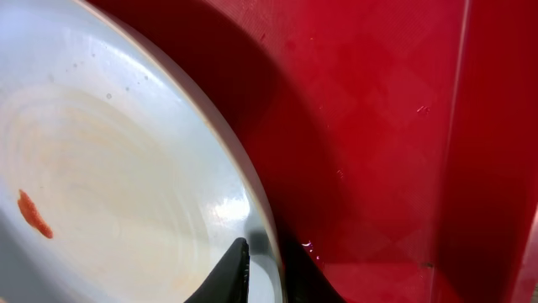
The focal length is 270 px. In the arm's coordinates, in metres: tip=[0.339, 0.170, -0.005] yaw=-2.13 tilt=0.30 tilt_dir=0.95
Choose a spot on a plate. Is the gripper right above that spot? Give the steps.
Plate: pixel (123, 158)
Where the gripper would land: (265, 250)
Error right in the picture ≈ -0.057 m
Error up in the picture ≈ 0.026 m
Picture right, in the arm's axes = (cos(yaw), sin(yaw)) = (cos(-2.13), sin(-2.13)) = (-0.531, -0.848)
Picture up, in the arm's axes = (-sin(yaw), cos(yaw)) = (0.848, -0.531)
Move = error right × picture right + error up × picture up = -0.057 × (-0.531, -0.848) + 0.026 × (0.848, -0.531) = (0.052, 0.035) m
New position = tip + move = (0.339, 0.170) + (0.052, 0.035) = (0.391, 0.205) m
Distance to move = √(0.052² + 0.035²) = 0.063 m
Lined up (within 0.02 m)? 0.063 ≥ 0.02, so no
